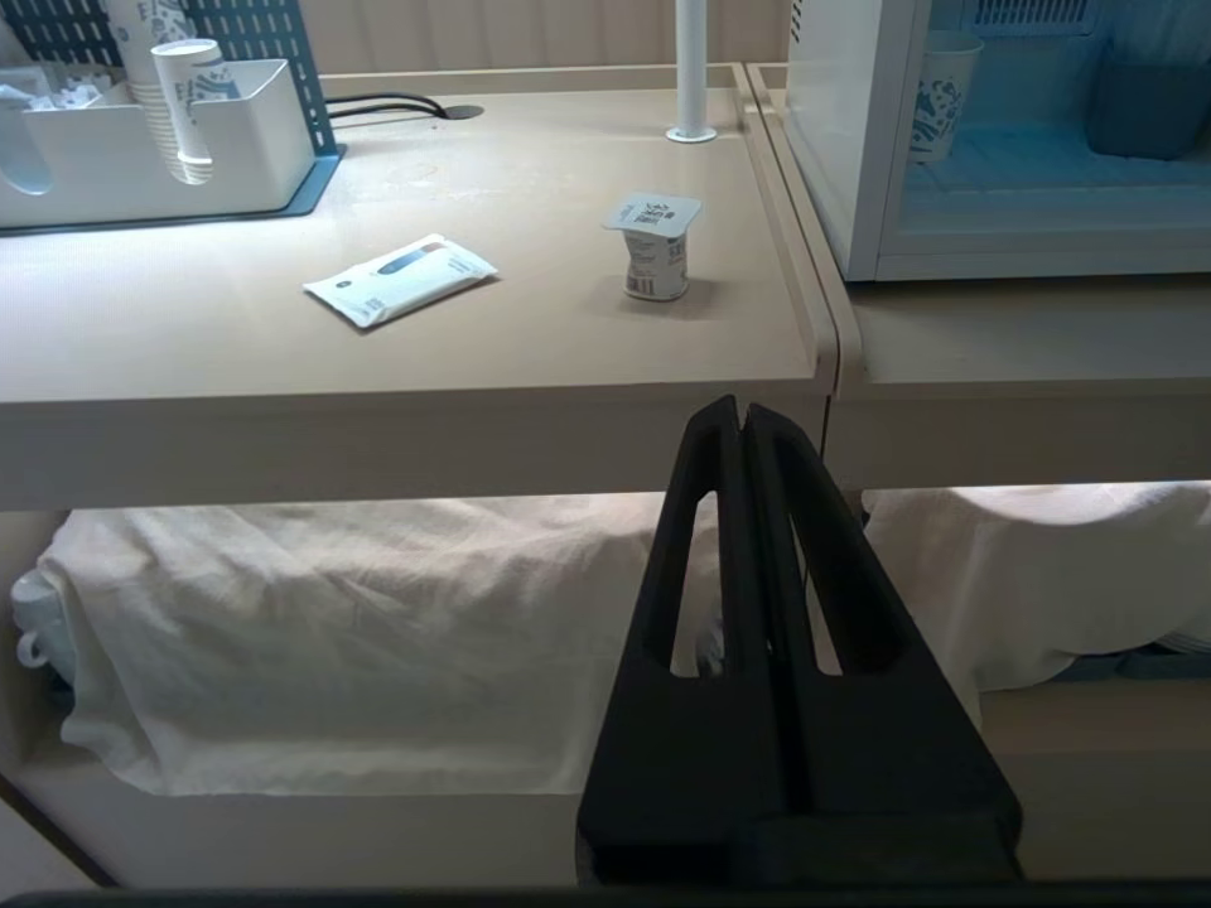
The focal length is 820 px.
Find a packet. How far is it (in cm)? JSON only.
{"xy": [392, 285], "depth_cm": 64.2}
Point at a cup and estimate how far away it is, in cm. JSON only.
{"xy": [953, 46], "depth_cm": 64.6}
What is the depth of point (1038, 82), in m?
0.735
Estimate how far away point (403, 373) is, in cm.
55.7
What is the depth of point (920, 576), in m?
0.908
